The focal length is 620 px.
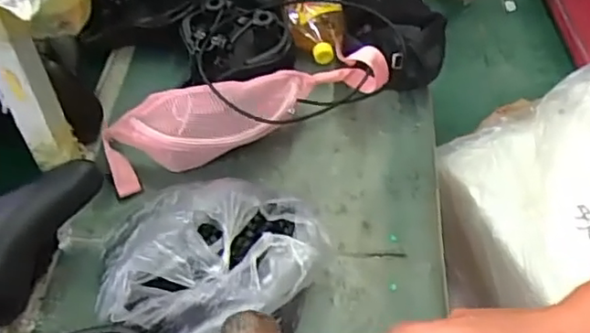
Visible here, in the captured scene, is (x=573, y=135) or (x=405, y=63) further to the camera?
(x=573, y=135)

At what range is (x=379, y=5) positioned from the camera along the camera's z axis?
3.473ft

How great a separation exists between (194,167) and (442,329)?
492 millimetres

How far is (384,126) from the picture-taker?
3.093 ft

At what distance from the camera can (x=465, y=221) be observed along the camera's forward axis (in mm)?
1134

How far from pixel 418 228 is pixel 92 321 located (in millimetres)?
426

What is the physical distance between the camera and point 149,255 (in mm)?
677

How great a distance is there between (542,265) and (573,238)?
73 mm

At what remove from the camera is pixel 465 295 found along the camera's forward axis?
1.190 metres

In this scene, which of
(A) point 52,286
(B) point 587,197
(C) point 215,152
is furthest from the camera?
(B) point 587,197

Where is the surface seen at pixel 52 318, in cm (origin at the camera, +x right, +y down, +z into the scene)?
(-29.3, 18.4, 74.8)

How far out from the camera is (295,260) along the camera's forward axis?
68.3cm

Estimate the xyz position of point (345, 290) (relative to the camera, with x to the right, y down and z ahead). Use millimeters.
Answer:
(63, 153, 765)

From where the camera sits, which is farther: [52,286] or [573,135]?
[573,135]

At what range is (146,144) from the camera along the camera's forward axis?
863 mm

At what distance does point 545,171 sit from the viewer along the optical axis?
1056 mm

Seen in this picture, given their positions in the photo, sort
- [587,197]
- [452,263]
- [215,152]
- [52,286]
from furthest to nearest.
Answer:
[452,263] > [587,197] > [215,152] > [52,286]

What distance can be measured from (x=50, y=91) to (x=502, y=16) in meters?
1.785

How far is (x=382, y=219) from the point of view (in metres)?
0.830

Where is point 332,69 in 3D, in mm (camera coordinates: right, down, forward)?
(58, -148, 952)

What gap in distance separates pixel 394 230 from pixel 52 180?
17.38 inches

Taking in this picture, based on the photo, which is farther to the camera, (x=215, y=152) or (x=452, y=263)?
(x=452, y=263)

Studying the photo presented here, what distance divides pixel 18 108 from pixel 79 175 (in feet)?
0.355
